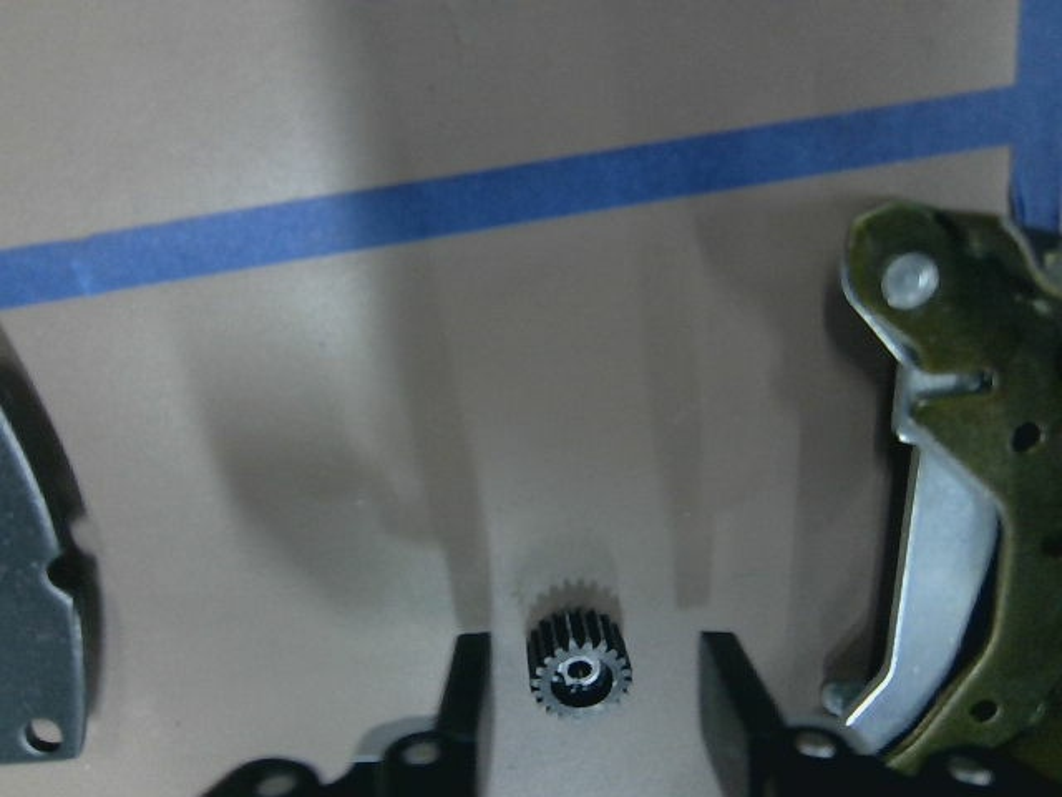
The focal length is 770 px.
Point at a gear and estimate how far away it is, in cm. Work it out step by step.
Pixel: (576, 651)
Opposite edges: (564, 611), (589, 712)
Size in pixels = √((589 - 564)² + (712 - 611)²) = 104 px
True size ≈ 2.2 cm
Distance from the camera = focal length × true size / size in pixels = 770 × 2.2 / 104 = 16.3 cm
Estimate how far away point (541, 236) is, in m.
0.138
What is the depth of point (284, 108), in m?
0.127
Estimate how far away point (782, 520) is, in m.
0.164
